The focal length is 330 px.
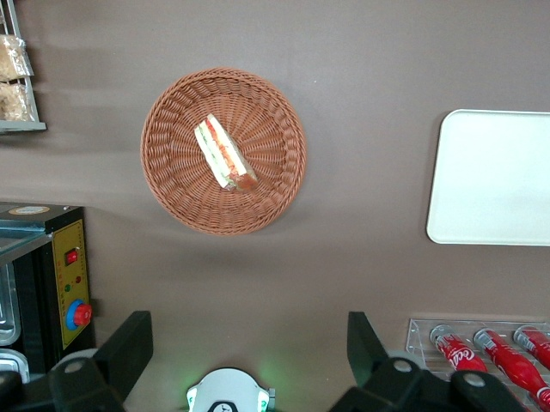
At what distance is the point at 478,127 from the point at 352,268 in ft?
1.208

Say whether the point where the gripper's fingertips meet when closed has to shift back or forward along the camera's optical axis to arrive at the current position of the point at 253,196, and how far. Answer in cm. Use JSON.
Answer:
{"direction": "forward", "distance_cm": 48.9}

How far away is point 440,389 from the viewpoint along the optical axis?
0.327 feet

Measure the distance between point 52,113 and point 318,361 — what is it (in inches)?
29.61

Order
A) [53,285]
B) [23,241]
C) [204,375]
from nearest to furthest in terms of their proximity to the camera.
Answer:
[23,241], [53,285], [204,375]

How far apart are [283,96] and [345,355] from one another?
1.894ft

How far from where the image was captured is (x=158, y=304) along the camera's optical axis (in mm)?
721

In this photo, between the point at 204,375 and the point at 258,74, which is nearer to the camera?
the point at 258,74

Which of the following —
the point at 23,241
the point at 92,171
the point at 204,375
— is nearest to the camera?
the point at 23,241

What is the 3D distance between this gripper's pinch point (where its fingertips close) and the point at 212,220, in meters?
0.491

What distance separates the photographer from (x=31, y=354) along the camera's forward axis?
606mm

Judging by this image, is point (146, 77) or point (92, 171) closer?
point (146, 77)

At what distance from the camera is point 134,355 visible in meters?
0.130

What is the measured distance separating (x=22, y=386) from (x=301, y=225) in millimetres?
593

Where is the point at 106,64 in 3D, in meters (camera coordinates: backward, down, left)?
(-0.606, -0.267, 0.312)

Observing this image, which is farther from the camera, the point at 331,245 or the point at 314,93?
the point at 331,245

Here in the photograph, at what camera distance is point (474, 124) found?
0.635 metres

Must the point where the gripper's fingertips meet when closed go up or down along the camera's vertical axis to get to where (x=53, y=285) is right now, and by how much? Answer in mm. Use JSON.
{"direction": "down", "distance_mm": 80}

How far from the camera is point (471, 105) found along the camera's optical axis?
2.063 ft

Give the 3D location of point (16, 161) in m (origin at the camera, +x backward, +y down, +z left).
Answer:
(-0.645, -0.095, 0.508)

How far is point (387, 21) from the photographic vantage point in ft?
1.947

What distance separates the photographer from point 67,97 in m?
0.618

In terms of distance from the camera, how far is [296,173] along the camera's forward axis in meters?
0.605

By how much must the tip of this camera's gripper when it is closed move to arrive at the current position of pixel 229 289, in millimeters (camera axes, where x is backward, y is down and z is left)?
(-551, 118, 90)

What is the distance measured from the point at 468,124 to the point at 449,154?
0.066m

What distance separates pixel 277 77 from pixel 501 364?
70.1cm

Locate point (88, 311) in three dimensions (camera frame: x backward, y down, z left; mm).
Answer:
(-667, 203, 379)
